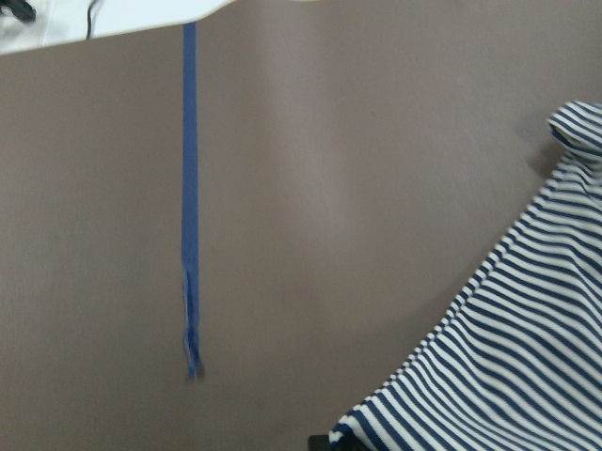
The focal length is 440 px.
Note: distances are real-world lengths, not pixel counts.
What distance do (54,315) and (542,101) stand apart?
1.123 ft

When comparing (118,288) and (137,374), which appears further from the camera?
(118,288)

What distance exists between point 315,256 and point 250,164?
8.0cm

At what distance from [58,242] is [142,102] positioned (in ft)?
0.388

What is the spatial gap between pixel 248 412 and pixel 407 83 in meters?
0.239

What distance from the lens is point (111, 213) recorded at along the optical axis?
291 millimetres

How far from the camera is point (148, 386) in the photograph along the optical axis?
245 mm

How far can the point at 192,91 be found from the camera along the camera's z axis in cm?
32.6

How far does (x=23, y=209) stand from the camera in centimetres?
30.1

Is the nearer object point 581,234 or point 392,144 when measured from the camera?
point 581,234

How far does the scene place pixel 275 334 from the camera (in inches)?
9.69

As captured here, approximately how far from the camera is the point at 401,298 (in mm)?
247

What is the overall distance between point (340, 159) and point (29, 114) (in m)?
0.244

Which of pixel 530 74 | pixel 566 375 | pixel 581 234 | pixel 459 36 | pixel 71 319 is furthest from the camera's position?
pixel 459 36

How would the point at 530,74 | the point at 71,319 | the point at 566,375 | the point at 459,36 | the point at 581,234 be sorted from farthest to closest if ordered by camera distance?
the point at 459,36 > the point at 530,74 > the point at 71,319 > the point at 581,234 > the point at 566,375

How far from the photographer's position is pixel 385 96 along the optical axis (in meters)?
0.307

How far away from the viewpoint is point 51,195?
0.302 m

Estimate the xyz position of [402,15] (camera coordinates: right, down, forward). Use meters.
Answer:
(0.078, -0.165, 0.338)

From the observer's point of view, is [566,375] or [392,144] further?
[392,144]

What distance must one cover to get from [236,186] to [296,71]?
10.3 cm

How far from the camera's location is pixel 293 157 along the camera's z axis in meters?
0.294

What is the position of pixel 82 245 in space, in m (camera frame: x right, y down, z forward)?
(-0.142, 0.011, 0.284)

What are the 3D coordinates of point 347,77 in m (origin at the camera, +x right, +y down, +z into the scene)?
(0.034, -0.110, 0.318)
